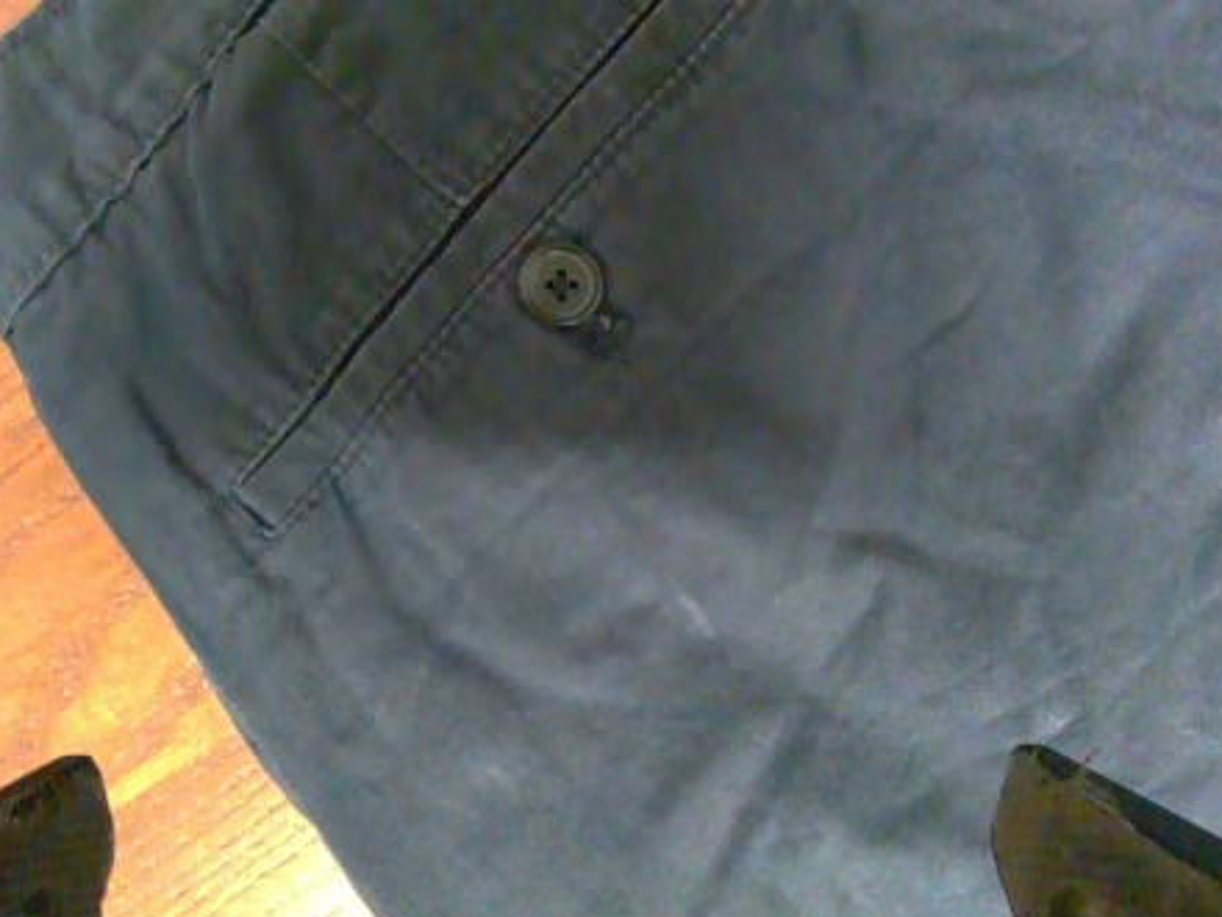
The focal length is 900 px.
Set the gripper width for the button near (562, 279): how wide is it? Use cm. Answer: Around 1.5 cm, I'd say.
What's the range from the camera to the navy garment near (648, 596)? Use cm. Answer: Maybe 16.6 cm.
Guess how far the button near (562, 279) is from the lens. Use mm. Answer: Around 164 mm.
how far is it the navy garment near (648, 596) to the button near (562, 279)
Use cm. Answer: Looks like 6.0 cm.
